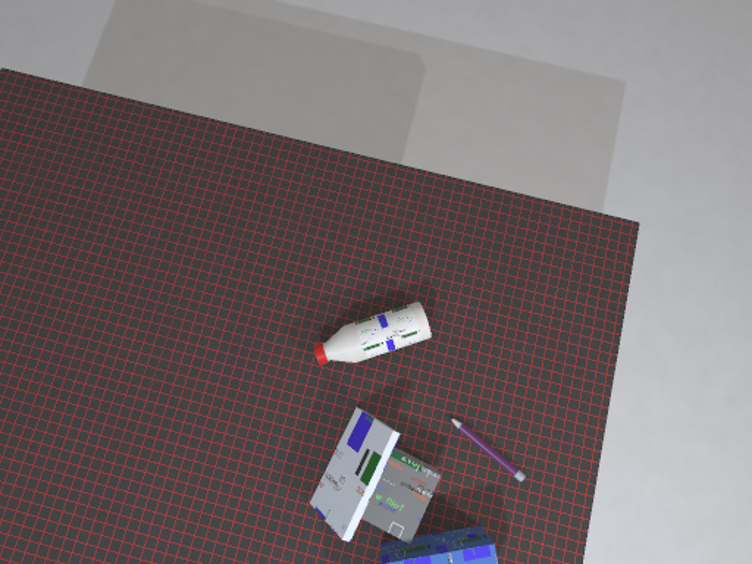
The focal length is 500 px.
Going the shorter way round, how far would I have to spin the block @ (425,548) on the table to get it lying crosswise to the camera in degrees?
about 9 deg
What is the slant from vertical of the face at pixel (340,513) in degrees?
about 37 deg
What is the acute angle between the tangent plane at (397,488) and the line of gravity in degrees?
about 90 deg
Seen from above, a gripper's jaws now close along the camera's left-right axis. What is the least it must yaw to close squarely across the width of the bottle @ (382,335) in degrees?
about 71 deg
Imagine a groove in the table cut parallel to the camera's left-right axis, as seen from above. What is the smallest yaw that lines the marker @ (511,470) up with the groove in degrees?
about 40 deg
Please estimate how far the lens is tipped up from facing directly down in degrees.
about 11 deg
